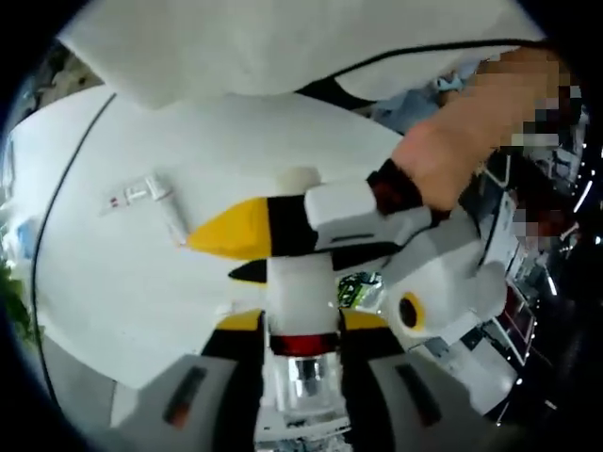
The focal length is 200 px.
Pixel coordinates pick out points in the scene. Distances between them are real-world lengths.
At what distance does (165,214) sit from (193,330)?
288mm

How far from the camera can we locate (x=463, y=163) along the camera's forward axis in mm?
92

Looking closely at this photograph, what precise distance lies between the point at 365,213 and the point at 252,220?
5.0cm

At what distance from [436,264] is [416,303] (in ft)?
0.101

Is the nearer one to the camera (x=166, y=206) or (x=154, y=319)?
(x=166, y=206)

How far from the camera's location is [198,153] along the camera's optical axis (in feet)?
0.791

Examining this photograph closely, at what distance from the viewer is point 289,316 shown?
96 millimetres

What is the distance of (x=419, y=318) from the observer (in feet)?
0.309

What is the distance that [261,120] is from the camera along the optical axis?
0.250 metres

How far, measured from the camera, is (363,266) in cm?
14.4

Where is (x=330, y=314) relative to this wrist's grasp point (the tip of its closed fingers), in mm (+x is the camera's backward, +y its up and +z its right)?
(31, 7, 3)

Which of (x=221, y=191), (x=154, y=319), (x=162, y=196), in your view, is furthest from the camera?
(x=154, y=319)

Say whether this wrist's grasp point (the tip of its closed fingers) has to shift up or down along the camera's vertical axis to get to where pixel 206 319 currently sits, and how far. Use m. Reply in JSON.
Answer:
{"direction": "down", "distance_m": 0.148}

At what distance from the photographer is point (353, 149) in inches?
12.00

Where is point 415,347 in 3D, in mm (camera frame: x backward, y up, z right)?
(-2487, -2122, 1943)

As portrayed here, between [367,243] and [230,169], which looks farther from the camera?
[230,169]

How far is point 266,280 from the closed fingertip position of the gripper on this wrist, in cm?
5.2

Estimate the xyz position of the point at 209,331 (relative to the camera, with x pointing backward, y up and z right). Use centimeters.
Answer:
(-36.2, -24.5, -21.1)

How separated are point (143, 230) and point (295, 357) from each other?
31.3 cm

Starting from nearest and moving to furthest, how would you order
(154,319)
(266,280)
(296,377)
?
(296,377), (266,280), (154,319)

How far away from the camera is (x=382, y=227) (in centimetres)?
9.2

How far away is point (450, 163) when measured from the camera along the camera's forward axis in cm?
9.5

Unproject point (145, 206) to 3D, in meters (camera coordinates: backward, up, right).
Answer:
(-0.239, 0.027, -0.250)

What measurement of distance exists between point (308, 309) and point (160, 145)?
0.956 ft

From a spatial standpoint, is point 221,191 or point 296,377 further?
point 221,191

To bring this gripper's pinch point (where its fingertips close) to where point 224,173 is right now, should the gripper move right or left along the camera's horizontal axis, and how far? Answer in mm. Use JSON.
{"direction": "left", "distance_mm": 125}

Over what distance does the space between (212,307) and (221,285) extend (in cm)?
6.3
